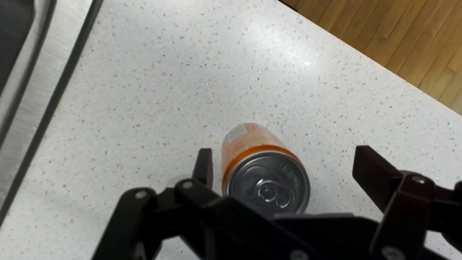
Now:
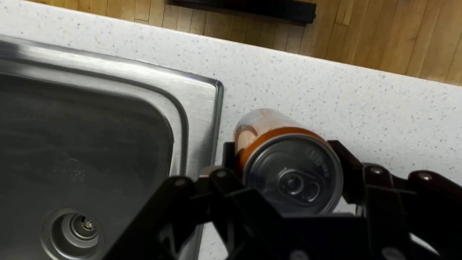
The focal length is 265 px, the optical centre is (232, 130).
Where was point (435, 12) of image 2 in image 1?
[403, 56]
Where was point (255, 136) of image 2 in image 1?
moved
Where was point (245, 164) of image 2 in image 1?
moved
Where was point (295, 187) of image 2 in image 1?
moved
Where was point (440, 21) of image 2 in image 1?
[405, 66]
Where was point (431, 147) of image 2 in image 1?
[340, 114]
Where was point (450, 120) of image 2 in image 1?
[367, 90]
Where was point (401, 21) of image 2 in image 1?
[372, 54]
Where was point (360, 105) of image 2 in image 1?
[278, 39]
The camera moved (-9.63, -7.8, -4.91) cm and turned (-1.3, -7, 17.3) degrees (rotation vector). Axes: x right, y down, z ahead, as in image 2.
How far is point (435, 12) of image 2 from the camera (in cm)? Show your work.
Match in image 1: (403, 56)
Lens distortion: small
With the camera's turn undone = (403, 56) rotated by (1.3, 7, -17.3) degrees = (419, -15)
Shift in y = -15 - 12 = -27 px
Pixels from centre = -15 - 130 = -145 px
Depth = (focal length * move down - pixels from centre * move ahead) / shift = (265 * (-7.8) - (-145) * (-4.91)) / (-27) = (-2067 - 711.95) / (-27) = -2778.95 / (-27) = 102.9 cm
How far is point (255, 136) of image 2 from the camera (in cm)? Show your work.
Match in image 1: it moved, so can't triangulate
Depth by eye ~ 14.1 cm
